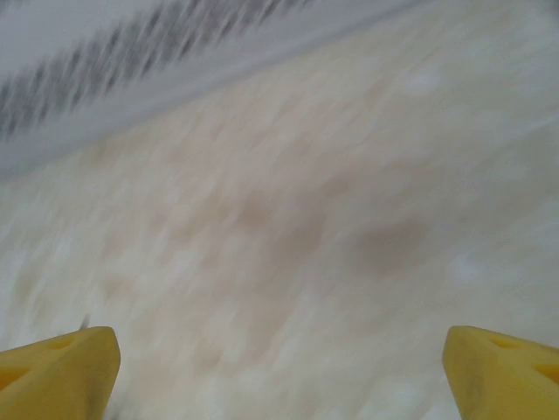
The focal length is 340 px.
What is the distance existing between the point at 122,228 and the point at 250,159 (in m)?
0.163

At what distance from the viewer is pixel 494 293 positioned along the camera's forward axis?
226 mm

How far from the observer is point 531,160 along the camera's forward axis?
265 millimetres

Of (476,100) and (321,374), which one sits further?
(476,100)

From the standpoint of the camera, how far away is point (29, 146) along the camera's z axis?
536mm

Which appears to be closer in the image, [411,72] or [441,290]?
[441,290]

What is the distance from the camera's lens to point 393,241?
0.883 ft

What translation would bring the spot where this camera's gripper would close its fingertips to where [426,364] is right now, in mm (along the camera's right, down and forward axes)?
(94, 61, 126)

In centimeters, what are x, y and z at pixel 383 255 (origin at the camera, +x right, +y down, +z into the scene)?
(8.1, 3.3, 26.6)

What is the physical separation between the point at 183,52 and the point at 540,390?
49.7 cm

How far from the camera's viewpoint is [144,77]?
0.476m

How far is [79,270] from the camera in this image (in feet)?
1.219

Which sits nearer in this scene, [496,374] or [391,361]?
[496,374]

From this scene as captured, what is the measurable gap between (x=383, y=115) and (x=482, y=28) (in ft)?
0.482

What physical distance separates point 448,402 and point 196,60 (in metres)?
0.468

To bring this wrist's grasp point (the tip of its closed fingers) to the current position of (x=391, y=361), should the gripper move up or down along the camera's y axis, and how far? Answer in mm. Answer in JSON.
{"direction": "down", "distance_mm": 63}

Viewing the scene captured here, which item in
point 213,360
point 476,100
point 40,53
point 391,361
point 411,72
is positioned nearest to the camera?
point 391,361

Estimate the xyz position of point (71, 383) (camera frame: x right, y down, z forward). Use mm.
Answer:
(-46, 37, 75)

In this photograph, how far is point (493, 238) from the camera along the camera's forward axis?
24.5 centimetres

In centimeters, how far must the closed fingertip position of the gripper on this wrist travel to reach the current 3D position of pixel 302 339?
17.1

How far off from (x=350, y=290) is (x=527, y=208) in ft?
0.465

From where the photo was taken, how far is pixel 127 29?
0.424m

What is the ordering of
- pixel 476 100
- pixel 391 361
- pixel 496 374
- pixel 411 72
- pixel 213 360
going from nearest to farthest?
1. pixel 496 374
2. pixel 391 361
3. pixel 213 360
4. pixel 476 100
5. pixel 411 72

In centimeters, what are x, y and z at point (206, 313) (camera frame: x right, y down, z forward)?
(-6.2, 8.5, 29.2)

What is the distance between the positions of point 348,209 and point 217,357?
162 millimetres

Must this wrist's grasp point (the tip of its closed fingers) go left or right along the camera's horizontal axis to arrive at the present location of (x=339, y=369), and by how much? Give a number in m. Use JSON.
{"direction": "right", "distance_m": 0.040}

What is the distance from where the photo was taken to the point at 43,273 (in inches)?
15.35
